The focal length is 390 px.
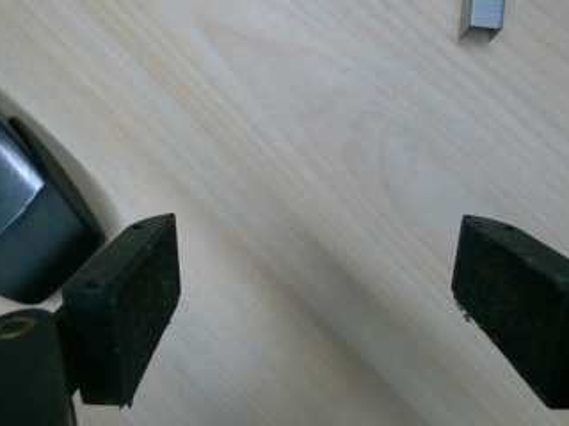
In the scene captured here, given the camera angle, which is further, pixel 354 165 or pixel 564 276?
pixel 354 165

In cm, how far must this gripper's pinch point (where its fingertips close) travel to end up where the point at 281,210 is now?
4.4

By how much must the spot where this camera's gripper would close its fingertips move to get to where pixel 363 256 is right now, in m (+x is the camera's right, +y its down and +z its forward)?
(0.023, 0.011, 0.040)

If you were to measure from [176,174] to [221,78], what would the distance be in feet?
0.14

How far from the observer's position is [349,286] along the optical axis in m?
0.15

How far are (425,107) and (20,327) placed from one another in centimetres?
15.1

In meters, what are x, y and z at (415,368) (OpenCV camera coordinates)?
(0.050, 0.060, 0.149)

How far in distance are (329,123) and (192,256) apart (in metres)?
0.08

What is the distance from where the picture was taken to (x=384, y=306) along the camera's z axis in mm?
151

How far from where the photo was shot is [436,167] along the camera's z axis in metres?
0.15

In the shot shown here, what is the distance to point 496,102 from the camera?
15.6cm

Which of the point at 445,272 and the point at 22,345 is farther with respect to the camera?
the point at 445,272

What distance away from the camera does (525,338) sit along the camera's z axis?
0.07 meters

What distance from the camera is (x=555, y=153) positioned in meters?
0.15

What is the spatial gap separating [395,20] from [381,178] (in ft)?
0.22

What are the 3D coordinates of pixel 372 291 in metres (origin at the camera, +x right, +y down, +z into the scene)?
(0.034, 0.031, 0.151)

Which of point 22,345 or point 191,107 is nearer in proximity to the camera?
point 22,345

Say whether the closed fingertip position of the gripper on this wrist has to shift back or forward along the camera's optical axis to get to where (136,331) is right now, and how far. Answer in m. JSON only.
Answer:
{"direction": "back", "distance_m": 0.040}

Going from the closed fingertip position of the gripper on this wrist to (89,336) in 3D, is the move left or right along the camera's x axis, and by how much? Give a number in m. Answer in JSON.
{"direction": "left", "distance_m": 0.041}

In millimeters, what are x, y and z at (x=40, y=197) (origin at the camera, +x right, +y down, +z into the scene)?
(-89, -6, 139)

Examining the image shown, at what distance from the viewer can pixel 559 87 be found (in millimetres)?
156

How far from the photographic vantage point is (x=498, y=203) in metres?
0.15

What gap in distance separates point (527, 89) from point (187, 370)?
0.18 metres

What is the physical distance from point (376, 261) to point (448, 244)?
29mm

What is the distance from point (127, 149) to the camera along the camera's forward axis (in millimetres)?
158
